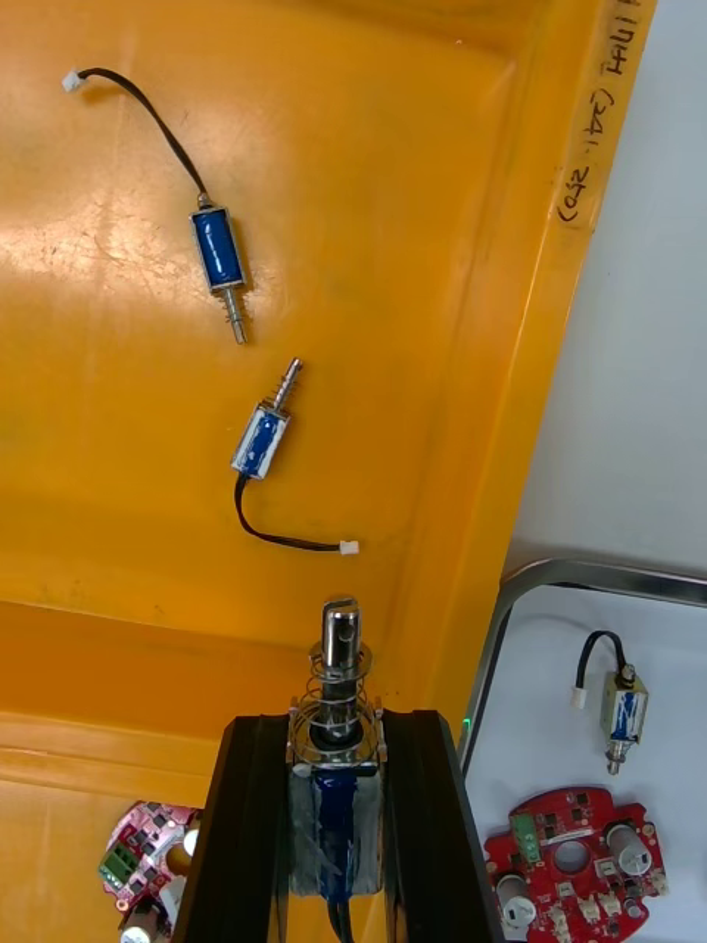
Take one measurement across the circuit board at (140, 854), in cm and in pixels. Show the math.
Real size: about 3.4 cm
Edge pixels: (108, 844), (172, 865)
Size in the image = sqrt((172 - 108)^2 + (865 - 844)^2) = 67 px
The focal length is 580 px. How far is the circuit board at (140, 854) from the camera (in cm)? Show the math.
Depth = focal length * real size / size in the image = 580 * 3.4 / 67 = 29.4 cm
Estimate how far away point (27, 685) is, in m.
0.22
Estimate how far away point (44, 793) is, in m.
0.29
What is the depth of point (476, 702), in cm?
26.8
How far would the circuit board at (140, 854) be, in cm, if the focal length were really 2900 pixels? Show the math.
Depth = focal length * real size / size in the image = 2900 * 3.4 / 67 = 147.2 cm
